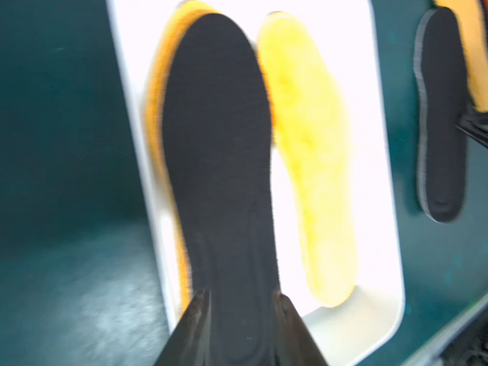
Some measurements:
How far to the left or right of where the gripper is pointing is the orange-yellow fleecy insole located at 156,108?
Left: 2.1 inches.
Per the end effector's camera, does it need to go up or down to point at the orange-yellow fleecy insole located at 156,108?
Up.
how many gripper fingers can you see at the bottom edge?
there are two.
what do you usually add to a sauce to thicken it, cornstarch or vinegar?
cornstarch
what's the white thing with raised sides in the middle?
a tray
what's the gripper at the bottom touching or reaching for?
a black insole
